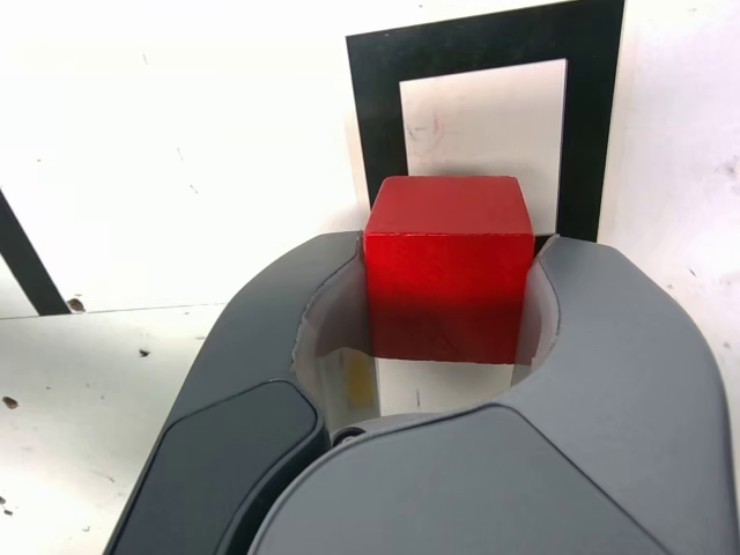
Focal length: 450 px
Query: Work out how far the spot at pixel (x=35, y=538) is from the camera's viewpoint. [millimeters] Number only.
Result: 361
Query: Q: distance between the spot at pixel (x=365, y=169) and the spot at pixel (x=676, y=228)? [millimeters] Number only.
Result: 136
Query: How far does the spot at pixel (x=283, y=165) lie from the point of view of this shot? [millimeters] Number only.
Result: 192
Query: what is distance between the spot at pixel (x=242, y=46) and the spot at pixel (x=23, y=474)
[millimeters] Number only.
Result: 337
Query: Is the spot at pixel (x=149, y=239) at less than 490 mm from the camera?
Result: yes
Query: Answer this for the image: the spot at pixel (x=365, y=169) closer to the camera than the spot at pixel (x=23, y=474)?
Result: yes
